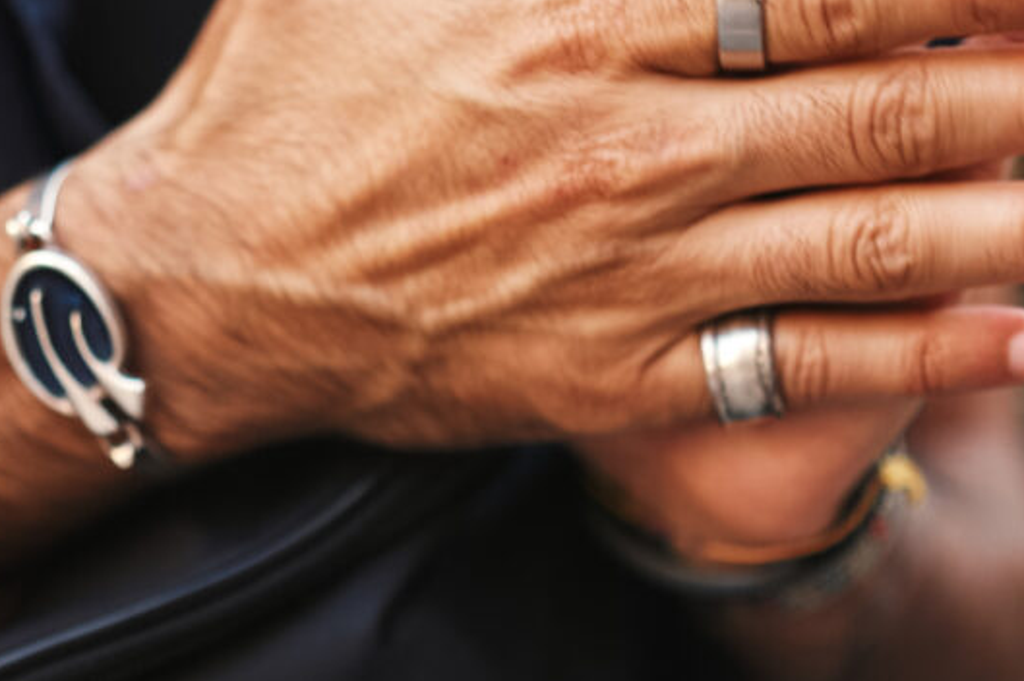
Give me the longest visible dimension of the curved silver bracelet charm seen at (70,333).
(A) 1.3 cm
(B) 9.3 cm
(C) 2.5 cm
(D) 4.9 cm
(D)
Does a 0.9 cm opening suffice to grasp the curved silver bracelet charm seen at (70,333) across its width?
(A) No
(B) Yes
(A)
